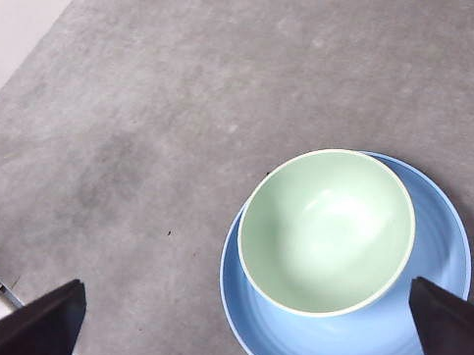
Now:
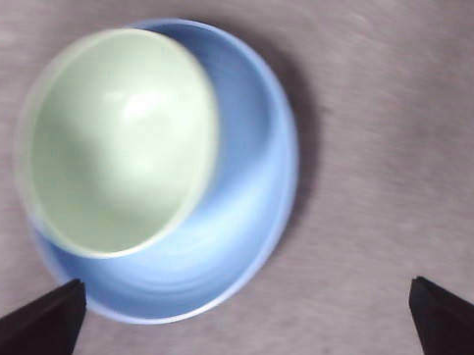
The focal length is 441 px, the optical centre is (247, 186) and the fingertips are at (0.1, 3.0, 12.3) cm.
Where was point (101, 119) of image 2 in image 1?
[299, 208]
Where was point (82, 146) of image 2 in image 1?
[278, 224]
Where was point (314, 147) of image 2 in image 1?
out of view
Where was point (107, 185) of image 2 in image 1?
[288, 258]
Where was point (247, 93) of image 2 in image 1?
[429, 226]
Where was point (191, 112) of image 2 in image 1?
[383, 224]
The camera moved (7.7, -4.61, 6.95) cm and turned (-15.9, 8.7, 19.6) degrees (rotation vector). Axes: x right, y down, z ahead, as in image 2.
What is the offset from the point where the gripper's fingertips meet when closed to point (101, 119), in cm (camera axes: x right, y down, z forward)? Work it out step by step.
Match in image 1: (299, 208)
Lens distortion: small
Corrected for the turn = (299, 208) rotated by (15.9, -8.7, -19.6) degrees = (216, 78)
Disparity in x = 216 - 101 = 115 px
Pixels from centre = 216 - 247 = -31 px
Depth = (focal length * move right - pixels from centre * move ahead) / disparity = (441 * 7.7 - (-31) * 6.95) / 115 = (3395.7 - (-215.45)) / 115 = 3611.15 / 115 = 31.4 cm
Right of the camera = (x - centre x) * depth / focal length = (101 - 247) * 31.4 / 441 = -10.4 cm
Down from the camera = (y - centre y) * depth / focal length = (119 - 186) * 31.4 / 441 = -4.8 cm
Offset = (right, down, depth) - fingertips = (-10.4, -4.8, 31.4) - (0.1, 3.0, 12.3) = (-10.5, -7.8, 19.1) cm
Between the fingers? no
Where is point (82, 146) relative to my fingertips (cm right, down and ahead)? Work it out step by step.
Match in image 1: (278, 224)
Lens distortion: small
Corrected for the turn = (278, 224) rotated by (15.9, -8.7, -19.6) degrees = (202, 101)
Disparity in x = 202 - 82 = 120 px
Pixels from centre = 202 - 247 = -45 px
Depth = (focal length * move right - pixels from centre * move ahead) / disparity = (441 * 7.7 - (-45) * 6.95) / 120 = (3395.7 - (-312.75)) / 120 = 3708.45 / 120 = 30.9 cm
Right of the camera ≈ -11.4 cm
Down from the camera ≈ -2.8 cm
Offset = (right, down, depth) - fingertips = (-11.4, -2.8, 30.9) - (0.1, 3.0, 12.3) = (-11.5, -5.8, 18.6) cm
Between the fingers? no
